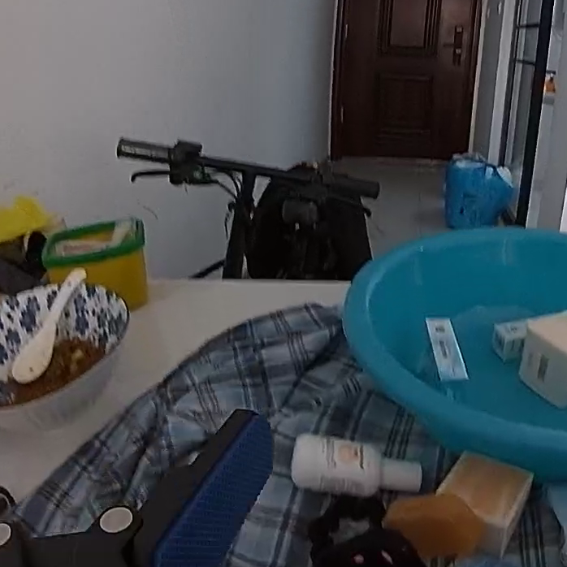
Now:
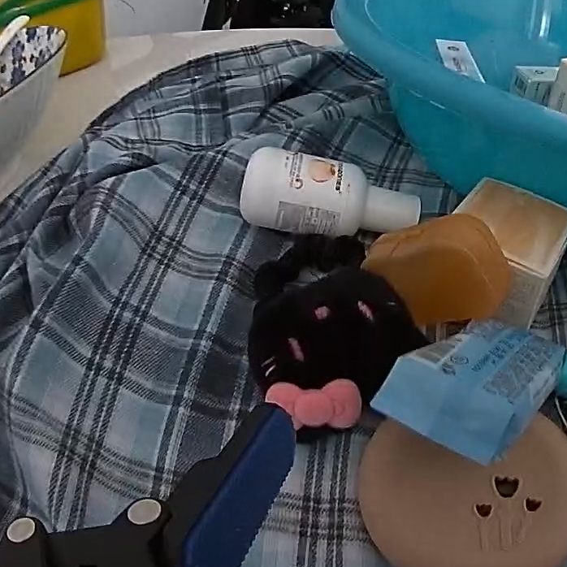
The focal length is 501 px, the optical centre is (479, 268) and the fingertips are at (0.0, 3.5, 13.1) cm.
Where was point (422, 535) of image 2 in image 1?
out of view
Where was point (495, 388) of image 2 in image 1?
out of view
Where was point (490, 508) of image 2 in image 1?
out of view
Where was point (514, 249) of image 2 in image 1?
[485, 509]
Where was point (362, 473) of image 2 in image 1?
out of view
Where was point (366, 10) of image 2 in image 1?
[367, 310]
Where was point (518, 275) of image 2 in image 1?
[488, 526]
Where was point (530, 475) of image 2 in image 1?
out of view
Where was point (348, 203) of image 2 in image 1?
[369, 475]
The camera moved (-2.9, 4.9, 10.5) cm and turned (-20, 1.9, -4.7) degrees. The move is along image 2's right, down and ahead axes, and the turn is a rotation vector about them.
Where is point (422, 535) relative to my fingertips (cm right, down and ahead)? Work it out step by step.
Same point in image 1: out of view, so can't triangulate
Depth by eye: about 14.5 cm
Right of the camera: about -1.9 cm
Down from the camera: about 8.7 cm
Offset = (right, down, depth) - fingertips = (-1.9, 8.7, 14.5) - (0.0, 3.5, 13.1) = (-1.9, 5.2, 1.4) cm
Between the fingers? no
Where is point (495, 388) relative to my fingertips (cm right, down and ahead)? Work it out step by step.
Same point in image 1: out of view, so can't triangulate
Depth by eye: about 14.9 cm
Right of the camera = (x - centre x) * depth / focal length = (495 - 479) * 14.9 / 501 = 0.5 cm
Down from the camera = (y - centre y) * depth / focal length = (388 - 268) * 14.9 / 501 = 3.6 cm
Offset = (right, down, depth) - fingertips = (0.5, 3.6, 14.9) - (0.0, 3.5, 13.1) = (0.5, 0.1, 1.8) cm
Between the fingers? no
